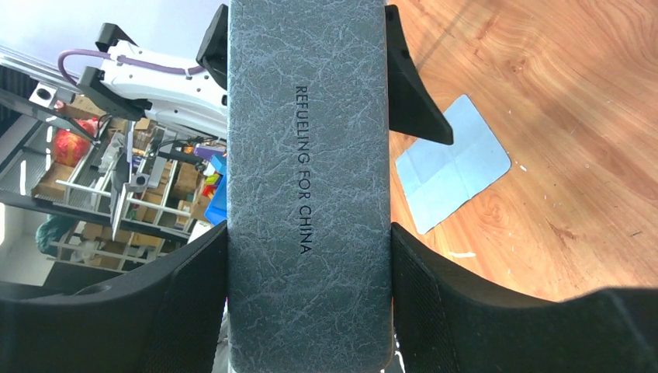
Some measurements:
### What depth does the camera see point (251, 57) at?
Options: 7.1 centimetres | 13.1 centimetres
13.1 centimetres

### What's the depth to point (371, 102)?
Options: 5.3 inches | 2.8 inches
5.3 inches

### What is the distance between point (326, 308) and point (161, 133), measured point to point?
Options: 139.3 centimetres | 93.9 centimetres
93.9 centimetres

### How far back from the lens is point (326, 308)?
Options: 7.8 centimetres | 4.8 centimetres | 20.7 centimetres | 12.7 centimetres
12.7 centimetres

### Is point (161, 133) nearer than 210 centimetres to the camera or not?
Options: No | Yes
Yes

